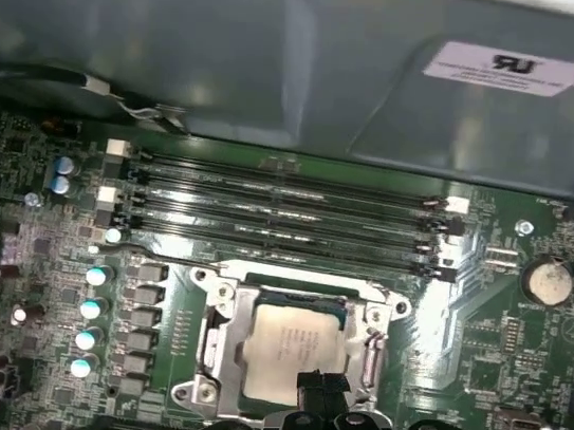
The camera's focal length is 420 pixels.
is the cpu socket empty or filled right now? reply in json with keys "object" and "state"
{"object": "cpu socket", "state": "filled"}
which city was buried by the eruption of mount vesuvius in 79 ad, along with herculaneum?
pompeii
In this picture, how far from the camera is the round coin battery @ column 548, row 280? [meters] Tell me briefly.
Estimated at 0.189 metres.
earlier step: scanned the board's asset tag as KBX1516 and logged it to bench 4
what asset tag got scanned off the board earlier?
it was KBX1516
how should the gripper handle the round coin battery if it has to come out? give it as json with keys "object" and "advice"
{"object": "coin battery", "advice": "make sure the power is off, release the holder's clip gently, then lift the battery by its edge without scraping the board"}
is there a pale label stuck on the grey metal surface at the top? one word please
yes
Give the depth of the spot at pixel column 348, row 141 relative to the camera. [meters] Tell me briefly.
Approximately 0.169 metres.
